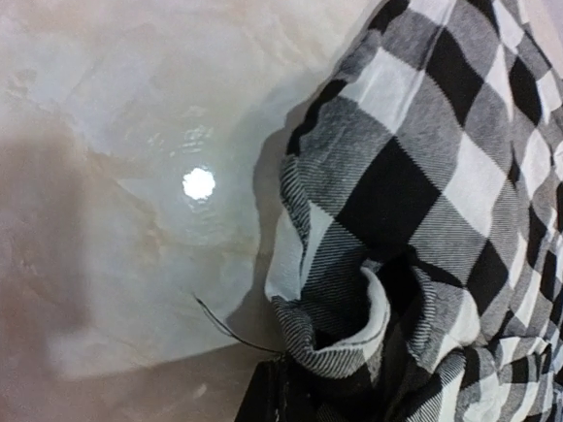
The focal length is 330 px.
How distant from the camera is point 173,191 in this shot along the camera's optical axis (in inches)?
3.69

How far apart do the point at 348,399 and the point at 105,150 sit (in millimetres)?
101

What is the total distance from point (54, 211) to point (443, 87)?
159 mm

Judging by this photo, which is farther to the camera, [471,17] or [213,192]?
[471,17]

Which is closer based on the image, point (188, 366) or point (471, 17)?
point (188, 366)

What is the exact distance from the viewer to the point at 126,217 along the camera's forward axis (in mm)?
87

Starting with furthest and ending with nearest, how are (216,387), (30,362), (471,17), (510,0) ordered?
(510,0) > (471,17) > (216,387) > (30,362)

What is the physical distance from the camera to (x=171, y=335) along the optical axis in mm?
94

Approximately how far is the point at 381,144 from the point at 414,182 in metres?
0.022

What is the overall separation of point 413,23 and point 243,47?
0.085m

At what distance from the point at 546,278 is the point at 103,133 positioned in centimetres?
30.8

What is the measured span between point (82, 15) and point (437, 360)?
16.3 cm

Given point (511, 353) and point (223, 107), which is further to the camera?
point (511, 353)

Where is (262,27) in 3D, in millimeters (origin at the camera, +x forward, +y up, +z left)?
(105, 65, 7)

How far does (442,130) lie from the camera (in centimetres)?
13.0

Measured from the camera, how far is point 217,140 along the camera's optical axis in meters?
0.100

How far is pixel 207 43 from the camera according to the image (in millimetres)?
96

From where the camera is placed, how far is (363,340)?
3.11 inches

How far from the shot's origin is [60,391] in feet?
0.250

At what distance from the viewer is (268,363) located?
0.089 m

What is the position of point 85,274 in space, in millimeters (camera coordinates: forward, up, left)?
(82, -18, 56)

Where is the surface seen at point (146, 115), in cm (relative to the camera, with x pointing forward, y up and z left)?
(8.9, 2.8, 4.0)

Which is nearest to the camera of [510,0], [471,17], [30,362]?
[30,362]
